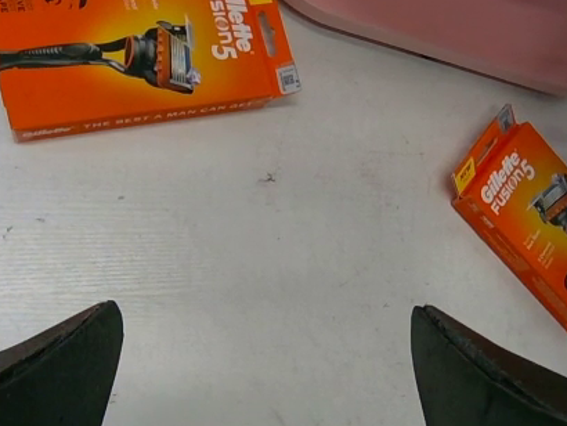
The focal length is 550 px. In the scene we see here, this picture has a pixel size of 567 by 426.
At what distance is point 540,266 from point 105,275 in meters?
0.34

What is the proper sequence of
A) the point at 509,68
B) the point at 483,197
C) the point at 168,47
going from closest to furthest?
the point at 168,47, the point at 483,197, the point at 509,68

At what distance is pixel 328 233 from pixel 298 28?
6.46 inches

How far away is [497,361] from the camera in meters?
0.10

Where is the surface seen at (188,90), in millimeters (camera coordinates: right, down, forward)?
(-63, -81, 370)

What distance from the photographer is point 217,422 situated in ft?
1.15

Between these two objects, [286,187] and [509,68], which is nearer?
[286,187]

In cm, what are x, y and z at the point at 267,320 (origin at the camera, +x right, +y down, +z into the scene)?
(-1.1, 7.5, 37.8)

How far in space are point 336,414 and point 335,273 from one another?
0.10 meters

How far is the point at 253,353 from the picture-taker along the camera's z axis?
1.212ft

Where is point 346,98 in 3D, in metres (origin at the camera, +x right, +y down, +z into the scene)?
(0.050, -0.090, 0.440)

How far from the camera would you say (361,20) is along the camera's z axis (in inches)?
16.85

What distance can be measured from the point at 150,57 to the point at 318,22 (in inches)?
5.89

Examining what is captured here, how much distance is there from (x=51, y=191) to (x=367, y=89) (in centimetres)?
25.3

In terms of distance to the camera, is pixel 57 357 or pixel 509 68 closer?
pixel 57 357

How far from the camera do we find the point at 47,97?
1.102ft

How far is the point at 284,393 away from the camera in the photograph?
0.37 metres

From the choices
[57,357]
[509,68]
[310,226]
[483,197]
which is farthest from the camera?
[509,68]

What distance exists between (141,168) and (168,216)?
0.122 ft

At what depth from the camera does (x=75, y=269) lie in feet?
1.12

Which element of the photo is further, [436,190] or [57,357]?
[436,190]

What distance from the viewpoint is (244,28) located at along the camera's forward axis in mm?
395

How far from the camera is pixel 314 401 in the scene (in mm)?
377
